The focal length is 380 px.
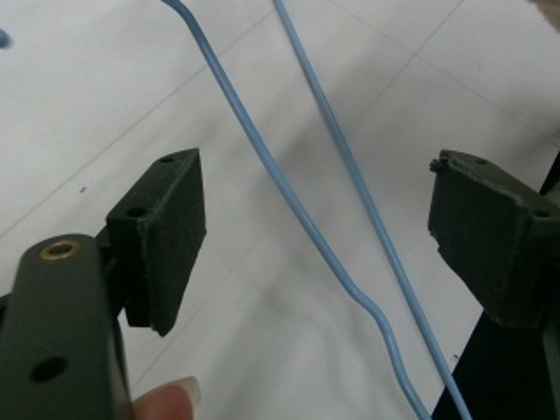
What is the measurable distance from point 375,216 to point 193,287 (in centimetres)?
9.7

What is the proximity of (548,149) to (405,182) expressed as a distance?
0.323 ft

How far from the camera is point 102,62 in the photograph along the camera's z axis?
0.720ft

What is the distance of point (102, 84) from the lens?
0.699ft

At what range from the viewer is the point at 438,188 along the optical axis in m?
0.112

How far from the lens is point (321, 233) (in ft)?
0.625

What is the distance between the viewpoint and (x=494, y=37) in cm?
25.8

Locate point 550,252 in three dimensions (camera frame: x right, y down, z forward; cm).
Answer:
(5.6, 0.9, 7.6)

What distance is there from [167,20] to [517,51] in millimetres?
234

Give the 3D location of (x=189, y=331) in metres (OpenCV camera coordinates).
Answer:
(-0.039, 0.053, 0.167)

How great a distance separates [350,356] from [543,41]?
25.8 cm

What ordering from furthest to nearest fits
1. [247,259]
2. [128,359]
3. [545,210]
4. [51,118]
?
[51,118] → [247,259] → [128,359] → [545,210]

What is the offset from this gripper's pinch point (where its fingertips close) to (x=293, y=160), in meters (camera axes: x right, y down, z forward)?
(-0.001, -0.022, 0.098)

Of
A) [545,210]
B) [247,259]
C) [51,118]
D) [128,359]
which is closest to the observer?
[545,210]

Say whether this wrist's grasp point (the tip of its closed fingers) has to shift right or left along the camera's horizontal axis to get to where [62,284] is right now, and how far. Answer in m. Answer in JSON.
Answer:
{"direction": "left", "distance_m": 0.046}

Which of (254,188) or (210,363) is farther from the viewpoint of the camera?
(254,188)

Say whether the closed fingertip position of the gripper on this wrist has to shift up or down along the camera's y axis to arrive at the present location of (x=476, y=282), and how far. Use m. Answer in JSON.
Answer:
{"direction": "down", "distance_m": 0.023}

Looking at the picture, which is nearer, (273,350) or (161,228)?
(161,228)

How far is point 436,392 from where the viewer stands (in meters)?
0.165

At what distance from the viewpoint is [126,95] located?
0.695 ft

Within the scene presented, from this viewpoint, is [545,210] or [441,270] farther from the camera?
[441,270]

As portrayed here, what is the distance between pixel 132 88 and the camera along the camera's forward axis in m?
0.214

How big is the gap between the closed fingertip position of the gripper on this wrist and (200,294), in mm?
90

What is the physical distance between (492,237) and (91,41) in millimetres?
236

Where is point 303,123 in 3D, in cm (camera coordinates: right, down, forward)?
(1.4, -4.9, 21.6)

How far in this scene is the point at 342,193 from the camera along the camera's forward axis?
0.200 metres

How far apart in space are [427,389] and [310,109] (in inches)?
6.15
